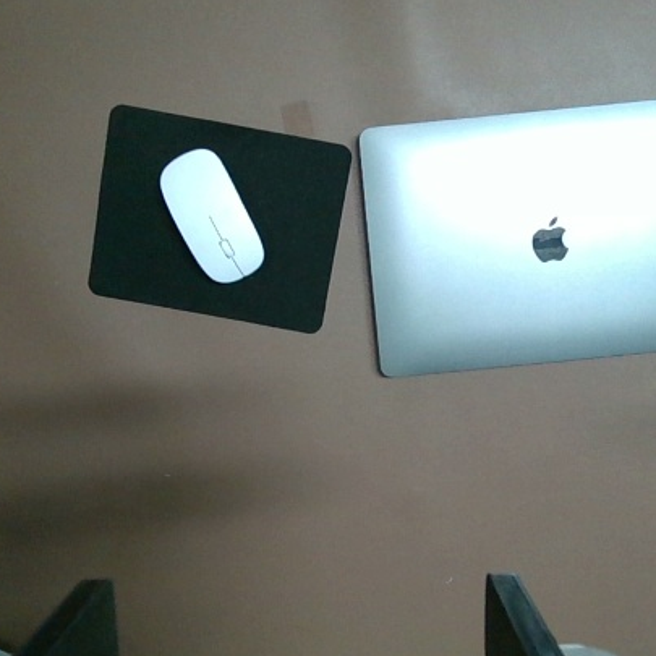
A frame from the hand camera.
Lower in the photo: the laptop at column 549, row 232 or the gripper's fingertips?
the gripper's fingertips
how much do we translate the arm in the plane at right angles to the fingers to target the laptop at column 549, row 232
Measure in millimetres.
right 184 mm, then up 132 mm
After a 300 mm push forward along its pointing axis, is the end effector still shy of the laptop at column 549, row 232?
yes
